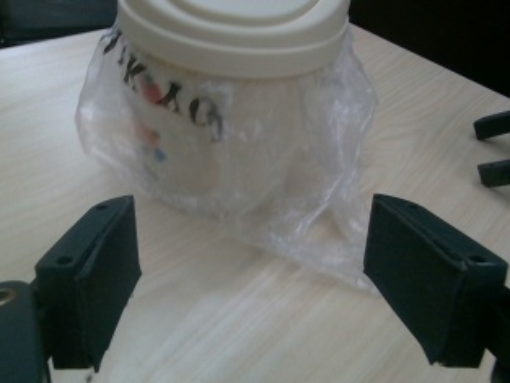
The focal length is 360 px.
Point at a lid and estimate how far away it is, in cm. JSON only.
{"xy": [233, 38], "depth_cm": 16.3}
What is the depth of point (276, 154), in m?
0.207
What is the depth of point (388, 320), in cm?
22.6
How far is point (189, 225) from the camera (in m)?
0.257
